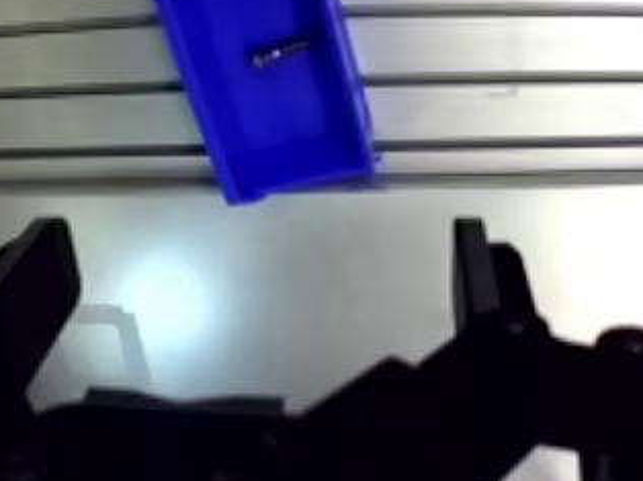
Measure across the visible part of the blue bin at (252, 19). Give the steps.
Physical size ≈ 10.6 cm
Edge pixels: (191, 100), (351, 56)
Apparent size = sqrt((351 - 191)^2 + (100 - 56)^2) = 166 px
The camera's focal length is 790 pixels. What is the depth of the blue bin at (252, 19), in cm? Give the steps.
Distance from the camera = focal length * physical size / apparent size = 790 * 10.6 / 166 = 50.4 cm
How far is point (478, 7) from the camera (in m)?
0.537
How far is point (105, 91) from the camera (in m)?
0.563
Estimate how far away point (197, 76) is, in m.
0.488
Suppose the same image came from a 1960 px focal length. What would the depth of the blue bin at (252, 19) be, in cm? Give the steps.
Distance from the camera = focal length * physical size / apparent size = 1960 * 10.6 / 166 = 125.2 cm
